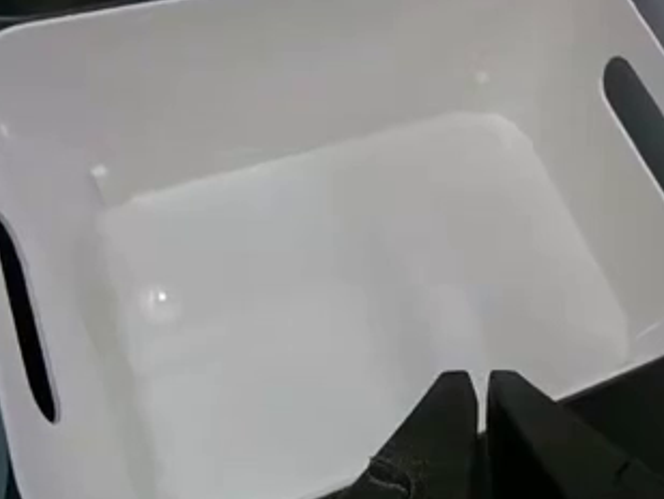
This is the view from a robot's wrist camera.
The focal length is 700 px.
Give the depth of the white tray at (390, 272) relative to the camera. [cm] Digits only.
25.4

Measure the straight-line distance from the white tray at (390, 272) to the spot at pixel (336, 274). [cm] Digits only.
1.9

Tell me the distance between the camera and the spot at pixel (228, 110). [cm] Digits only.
24.2

